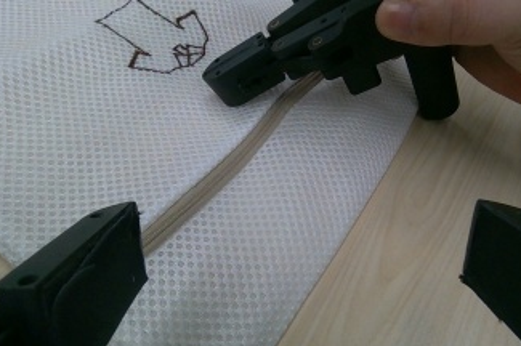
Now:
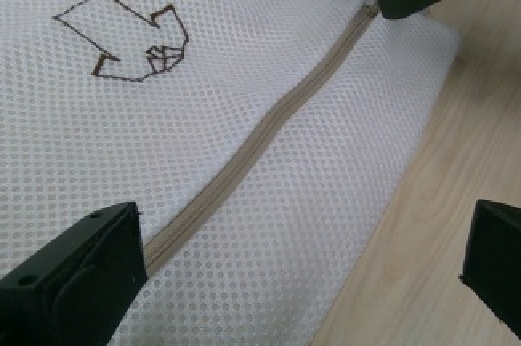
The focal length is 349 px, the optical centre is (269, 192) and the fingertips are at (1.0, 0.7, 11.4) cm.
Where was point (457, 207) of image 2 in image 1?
[448, 213]
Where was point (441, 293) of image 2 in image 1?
[434, 292]
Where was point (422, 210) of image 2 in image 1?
[415, 215]
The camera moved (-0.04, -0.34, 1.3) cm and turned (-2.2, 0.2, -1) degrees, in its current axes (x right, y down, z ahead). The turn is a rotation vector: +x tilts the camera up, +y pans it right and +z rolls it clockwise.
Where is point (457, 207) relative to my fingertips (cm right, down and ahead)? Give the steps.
Match in image 1: (448, 213)
Lens distortion: small, but the point shifts too little to triangulate reliably
Estimated depth ≈ 18.4 cm
Right of the camera = (x − centre x) × depth ÷ focal length = (457 − 269) × 18.4 ÷ 349 = 9.9 cm
Down from the camera = (y − centre y) × depth ÷ focal length = (207 − 192) × 18.4 ÷ 349 = 0.8 cm
Offset = (right, down, depth) − fingertips = (9.9, 0.8, 18.4) − (1.0, 0.7, 11.4) = (8.9, 0.1, 7.0) cm
Between the fingers? no
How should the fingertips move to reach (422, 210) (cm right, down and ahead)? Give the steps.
Match in image 1: (415, 215)
Lens distortion: small
Without the rotation = (415, 215) rotated by (2.2, -0.2, 1) degrees = (413, 204)
Parallax in x = 413 − 422 = -9 px, too small to triangulate
Estimated depth ≈ 17.9 cm
Right of the camera = (x − centre x) × depth ÷ focal length = (422 − 269) × 17.9 ÷ 349 = 7.8 cm
Down from the camera = (y − centre y) × depth ÷ focal length = (210 − 192) × 17.9 ÷ 349 = 0.9 cm
Offset = (right, down, depth) − fingertips = (7.8, 0.9, 17.9) − (1.0, 0.7, 11.4) = (6.8, 0.2, 6.5) cm
Between the fingers? no
